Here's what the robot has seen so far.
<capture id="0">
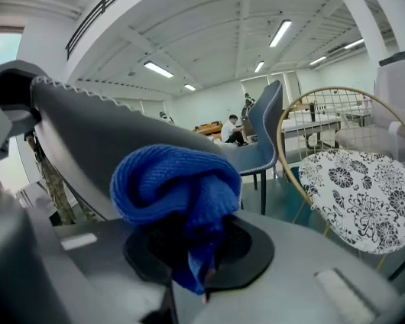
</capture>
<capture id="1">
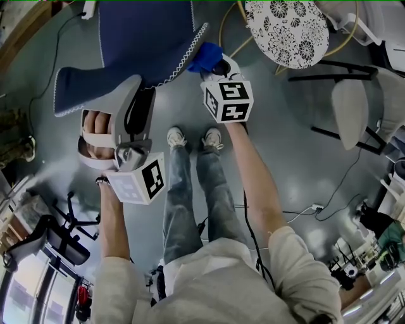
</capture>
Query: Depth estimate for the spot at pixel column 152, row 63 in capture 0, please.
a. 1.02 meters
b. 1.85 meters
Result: b. 1.85 meters
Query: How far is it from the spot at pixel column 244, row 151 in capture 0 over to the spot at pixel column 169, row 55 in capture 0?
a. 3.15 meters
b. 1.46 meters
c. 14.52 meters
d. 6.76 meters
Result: a. 3.15 meters
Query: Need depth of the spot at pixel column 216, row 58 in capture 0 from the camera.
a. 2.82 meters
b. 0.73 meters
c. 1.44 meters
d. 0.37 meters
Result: a. 2.82 meters
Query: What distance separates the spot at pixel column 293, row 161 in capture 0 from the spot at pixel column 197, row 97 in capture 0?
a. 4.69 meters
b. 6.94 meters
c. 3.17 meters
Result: a. 4.69 meters
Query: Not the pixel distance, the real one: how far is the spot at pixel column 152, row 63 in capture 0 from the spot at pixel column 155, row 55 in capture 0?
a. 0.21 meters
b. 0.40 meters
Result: b. 0.40 meters
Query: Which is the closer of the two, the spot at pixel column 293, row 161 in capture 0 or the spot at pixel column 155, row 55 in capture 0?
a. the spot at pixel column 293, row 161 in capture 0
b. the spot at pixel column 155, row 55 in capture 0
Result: a. the spot at pixel column 293, row 161 in capture 0
